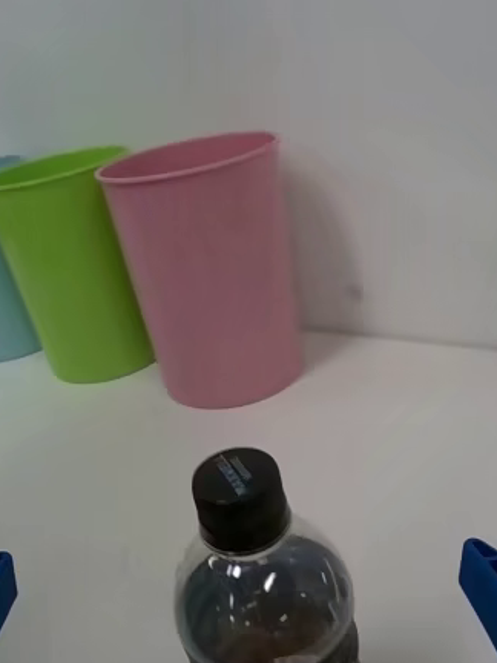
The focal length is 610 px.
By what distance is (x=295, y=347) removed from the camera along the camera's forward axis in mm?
589

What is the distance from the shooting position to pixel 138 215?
0.50 metres

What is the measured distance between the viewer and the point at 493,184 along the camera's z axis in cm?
53.0

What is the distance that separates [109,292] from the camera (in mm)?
625

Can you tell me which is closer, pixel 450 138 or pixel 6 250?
pixel 450 138

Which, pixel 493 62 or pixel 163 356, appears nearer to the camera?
pixel 493 62

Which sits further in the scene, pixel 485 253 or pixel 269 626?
pixel 485 253

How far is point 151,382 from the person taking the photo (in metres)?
0.65

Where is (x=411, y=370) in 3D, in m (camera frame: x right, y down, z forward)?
(0.158, 0.038, 0.586)

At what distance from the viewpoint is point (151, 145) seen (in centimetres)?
68.5

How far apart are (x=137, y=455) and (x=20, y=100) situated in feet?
1.59

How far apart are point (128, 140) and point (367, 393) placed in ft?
1.28

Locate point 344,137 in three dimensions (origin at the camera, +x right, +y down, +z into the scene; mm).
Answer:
(87, -176, 573)

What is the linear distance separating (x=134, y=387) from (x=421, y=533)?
0.36 meters

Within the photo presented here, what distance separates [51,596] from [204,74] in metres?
0.49

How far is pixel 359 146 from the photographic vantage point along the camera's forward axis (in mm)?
569

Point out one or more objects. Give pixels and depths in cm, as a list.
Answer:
- bottle (269,651): 19.6 cm

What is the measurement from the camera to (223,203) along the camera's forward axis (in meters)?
0.49
